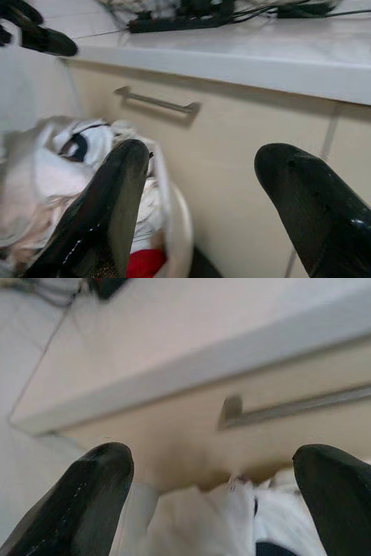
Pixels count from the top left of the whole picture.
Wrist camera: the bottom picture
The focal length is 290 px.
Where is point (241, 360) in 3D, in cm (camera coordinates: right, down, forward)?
(4.4, -4.4, 22.3)

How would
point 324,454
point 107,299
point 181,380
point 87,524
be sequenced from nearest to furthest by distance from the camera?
point 87,524
point 324,454
point 181,380
point 107,299

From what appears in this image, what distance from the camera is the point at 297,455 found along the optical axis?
0.335 feet

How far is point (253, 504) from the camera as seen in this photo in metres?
0.275

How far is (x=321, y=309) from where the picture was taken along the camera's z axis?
0.598ft

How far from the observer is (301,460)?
9.8 centimetres

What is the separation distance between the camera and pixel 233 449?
0.373 m

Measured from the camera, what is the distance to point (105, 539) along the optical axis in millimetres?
76

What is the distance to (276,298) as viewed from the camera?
21.3cm

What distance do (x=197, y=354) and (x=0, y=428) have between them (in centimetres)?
25.4

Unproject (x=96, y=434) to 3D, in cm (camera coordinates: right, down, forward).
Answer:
(-11.8, 2.4, 38.0)

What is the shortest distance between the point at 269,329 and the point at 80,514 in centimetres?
18.2

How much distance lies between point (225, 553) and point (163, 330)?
22.0 centimetres

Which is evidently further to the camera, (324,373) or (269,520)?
(269,520)

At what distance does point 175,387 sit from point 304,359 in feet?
0.367

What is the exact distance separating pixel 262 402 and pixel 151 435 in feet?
0.501

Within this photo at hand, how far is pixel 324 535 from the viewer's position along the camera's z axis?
8.0cm

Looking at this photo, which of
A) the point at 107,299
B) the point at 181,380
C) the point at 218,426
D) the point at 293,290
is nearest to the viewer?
the point at 293,290

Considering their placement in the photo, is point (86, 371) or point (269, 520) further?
point (86, 371)

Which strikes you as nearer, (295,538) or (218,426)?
(295,538)

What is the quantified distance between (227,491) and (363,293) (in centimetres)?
21.9

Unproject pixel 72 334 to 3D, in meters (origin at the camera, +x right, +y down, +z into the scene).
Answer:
(-0.166, -0.121, 0.428)

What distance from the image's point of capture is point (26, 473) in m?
0.346
